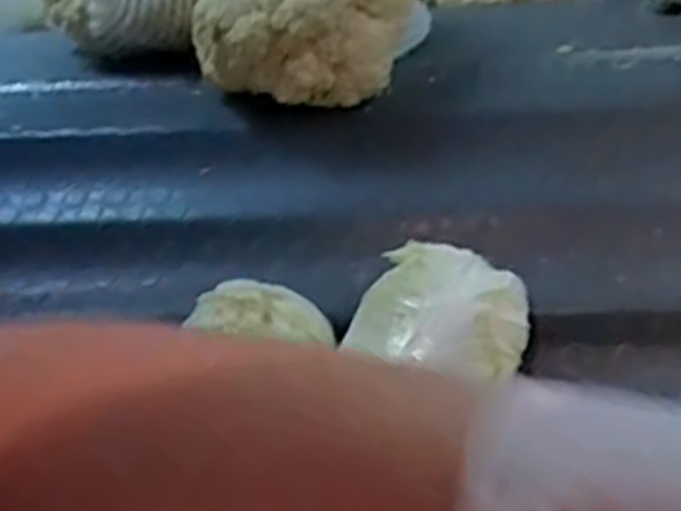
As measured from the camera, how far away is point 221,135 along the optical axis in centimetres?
85.2

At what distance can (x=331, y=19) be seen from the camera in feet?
2.624

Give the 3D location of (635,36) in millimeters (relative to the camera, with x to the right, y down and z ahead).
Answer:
(280, -208, 886)

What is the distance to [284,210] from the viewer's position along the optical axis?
819 millimetres

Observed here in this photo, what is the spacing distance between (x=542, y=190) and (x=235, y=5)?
0.995 ft

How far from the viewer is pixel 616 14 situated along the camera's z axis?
92.5cm

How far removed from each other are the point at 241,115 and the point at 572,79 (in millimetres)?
301

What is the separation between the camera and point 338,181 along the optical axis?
0.830m

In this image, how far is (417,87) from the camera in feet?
2.801

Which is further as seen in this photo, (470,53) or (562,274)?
(470,53)

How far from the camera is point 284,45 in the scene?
0.800 metres

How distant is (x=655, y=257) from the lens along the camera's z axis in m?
0.730

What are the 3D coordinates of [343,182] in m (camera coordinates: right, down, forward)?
(0.003, -0.064, 0.828)

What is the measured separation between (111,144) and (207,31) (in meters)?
0.136

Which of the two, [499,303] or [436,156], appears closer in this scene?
[499,303]

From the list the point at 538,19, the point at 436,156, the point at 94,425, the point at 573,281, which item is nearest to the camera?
the point at 94,425

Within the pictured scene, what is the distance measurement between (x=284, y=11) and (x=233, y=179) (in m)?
0.155

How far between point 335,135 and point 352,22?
10.3 cm

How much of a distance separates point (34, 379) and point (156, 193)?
0.612m

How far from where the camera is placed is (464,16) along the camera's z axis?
3.139ft

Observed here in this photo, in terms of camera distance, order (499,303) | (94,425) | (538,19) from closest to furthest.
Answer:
(94,425) < (499,303) < (538,19)

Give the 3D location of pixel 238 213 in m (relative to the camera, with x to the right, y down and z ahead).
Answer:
(-0.088, -0.036, 0.818)
